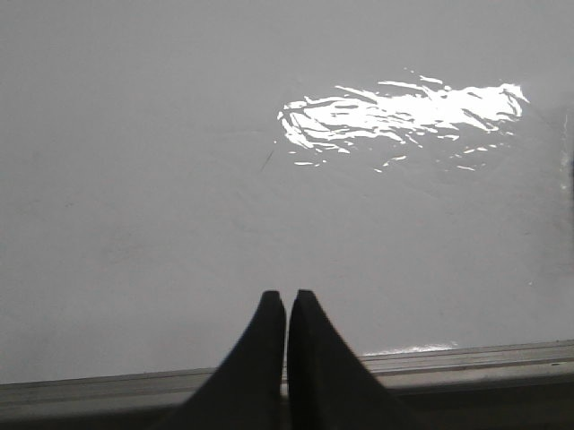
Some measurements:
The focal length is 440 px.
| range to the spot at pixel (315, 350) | 8 centimeters |
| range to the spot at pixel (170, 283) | 26 centimeters |
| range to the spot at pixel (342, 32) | 32 centimeters |
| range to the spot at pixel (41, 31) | 32 centimeters |
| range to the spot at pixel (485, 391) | 24 centimeters |
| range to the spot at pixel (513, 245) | 27 centimeters |
